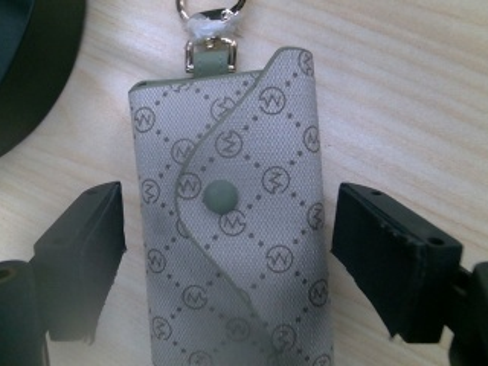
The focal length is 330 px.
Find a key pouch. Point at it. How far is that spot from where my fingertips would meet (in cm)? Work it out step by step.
Where the fingertips would meet: at (225, 202), depth ≈ 11.2 cm
Key pouch: at (224, 125), depth ≈ 10.1 cm
Ahead = object depth - fingertip depth = 10.1 - 11.2 = -1.1 cm
Right of the fingertips ≈ -0.1 cm
Down from the fingertips ≈ -2.4 cm
Total distance = sqrt(ahead^2 + right^2 + down^2) = sqrt((-1.1)^2 + (-0.1)^2 + (-2.4)^2) = 2.6 cm
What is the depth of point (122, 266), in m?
0.14
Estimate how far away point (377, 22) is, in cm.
11.8
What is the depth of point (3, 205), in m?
0.14
